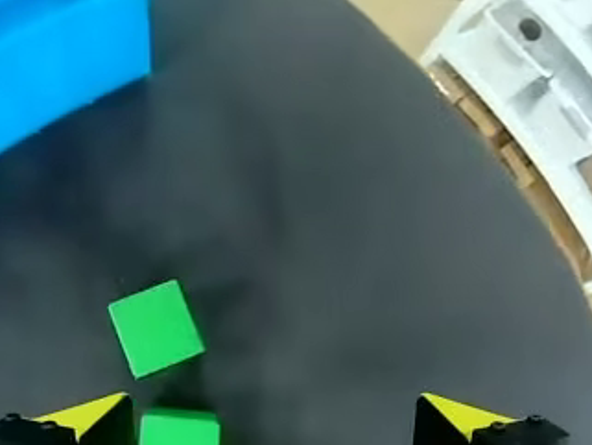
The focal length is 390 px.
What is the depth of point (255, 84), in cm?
20.3
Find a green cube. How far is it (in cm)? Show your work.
Position in the image: (155, 327)
Edge pixels: (142, 292), (169, 365)
Span in the image = √((169 - 142)² + (365 - 292)²) = 78 px
True span ≈ 2.8 cm
Distance from the camera = focal length × true span / span in the image = 390 × 2.8 / 78 = 14.0 cm
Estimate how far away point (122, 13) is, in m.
0.14
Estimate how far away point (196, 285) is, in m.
0.17
